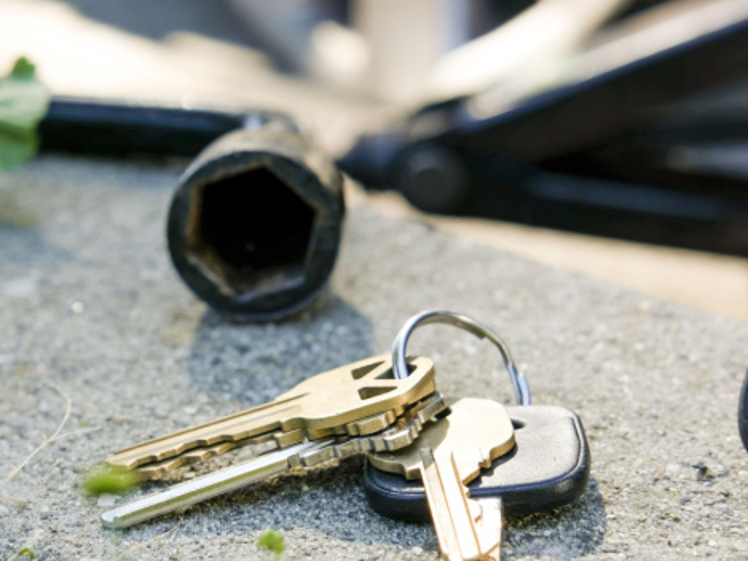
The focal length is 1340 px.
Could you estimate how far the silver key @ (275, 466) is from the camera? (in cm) 19.3 cm, roughly.
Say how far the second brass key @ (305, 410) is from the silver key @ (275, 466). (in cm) They're about 1.0 cm apart.
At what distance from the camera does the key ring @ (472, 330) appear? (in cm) 21.4 cm, roughly.
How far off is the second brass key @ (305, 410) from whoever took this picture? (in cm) Somewhere near 19.6 cm.
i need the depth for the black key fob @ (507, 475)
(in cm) Its depth is about 18.6 cm.
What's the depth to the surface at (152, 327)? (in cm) I'd estimate 25.4 cm.
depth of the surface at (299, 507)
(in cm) I'd say 19.5 cm.
